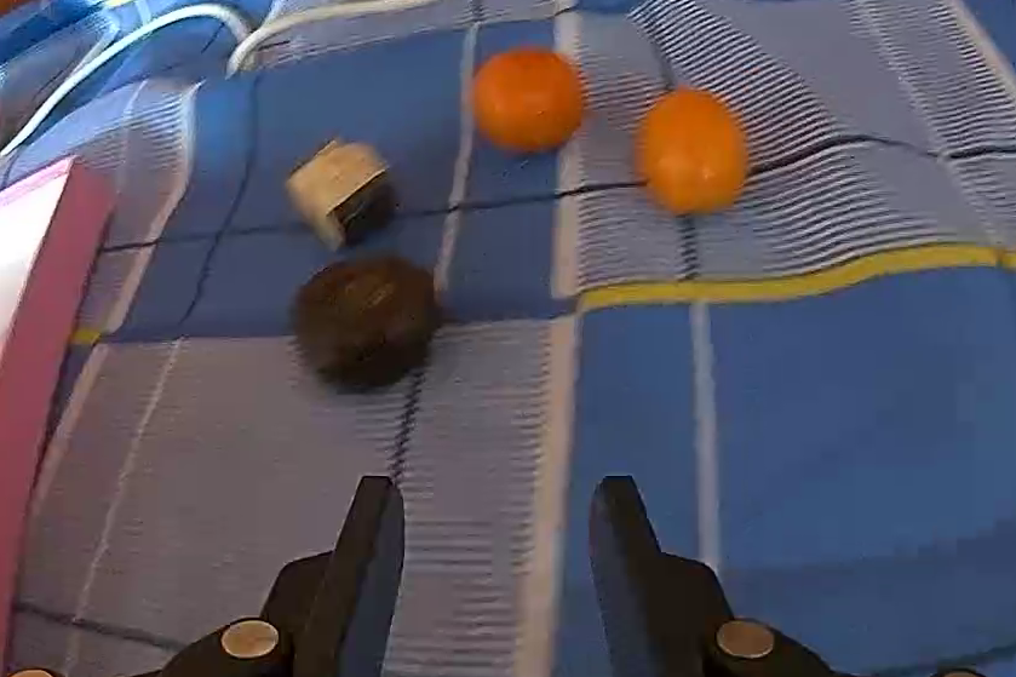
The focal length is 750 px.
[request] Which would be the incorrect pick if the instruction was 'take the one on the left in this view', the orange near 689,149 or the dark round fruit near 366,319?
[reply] The orange
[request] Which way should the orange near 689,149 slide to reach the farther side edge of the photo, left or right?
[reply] Left
